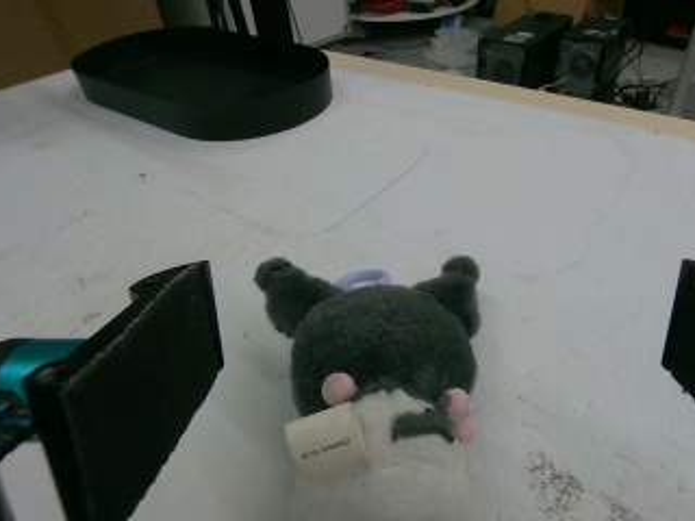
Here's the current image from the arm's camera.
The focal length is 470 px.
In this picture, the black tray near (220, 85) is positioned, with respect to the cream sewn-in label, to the left.
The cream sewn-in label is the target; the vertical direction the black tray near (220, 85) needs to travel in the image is down.
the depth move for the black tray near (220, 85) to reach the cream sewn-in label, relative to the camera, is closer
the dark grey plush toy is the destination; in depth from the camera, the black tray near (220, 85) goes closer
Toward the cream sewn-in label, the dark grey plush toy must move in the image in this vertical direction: down.
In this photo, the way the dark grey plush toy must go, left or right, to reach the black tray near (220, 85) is left.
